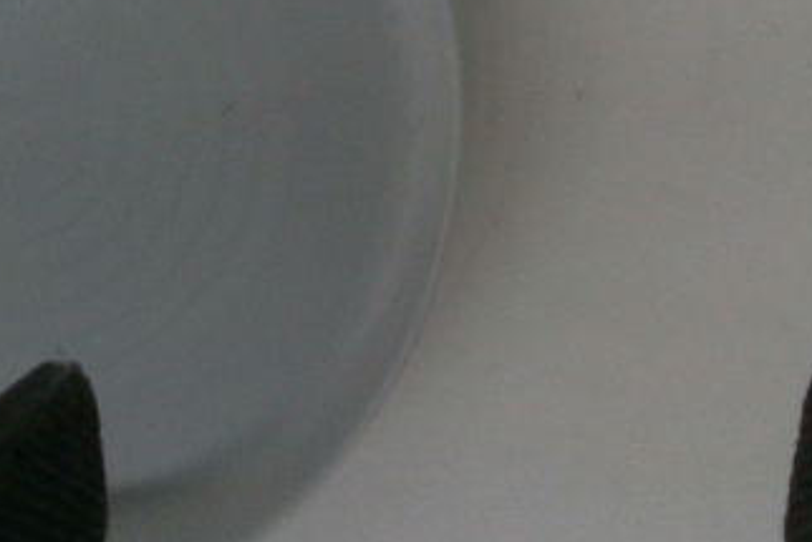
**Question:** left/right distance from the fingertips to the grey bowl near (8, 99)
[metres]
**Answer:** 0.082 metres to the left, approximately.

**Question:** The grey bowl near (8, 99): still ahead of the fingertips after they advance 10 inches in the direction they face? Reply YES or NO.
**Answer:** NO

